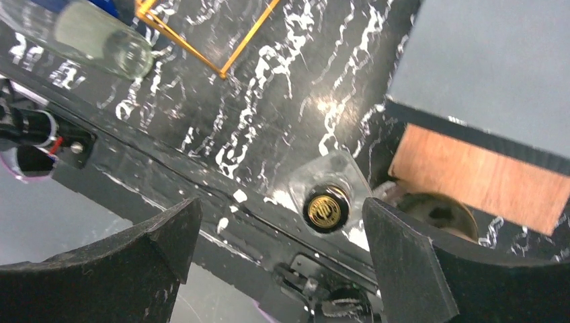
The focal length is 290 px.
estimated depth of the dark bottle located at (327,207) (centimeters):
17
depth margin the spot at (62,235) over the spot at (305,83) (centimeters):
8
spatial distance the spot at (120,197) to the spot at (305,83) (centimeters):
37
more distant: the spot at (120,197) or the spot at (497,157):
spot at (120,197)
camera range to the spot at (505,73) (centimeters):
13
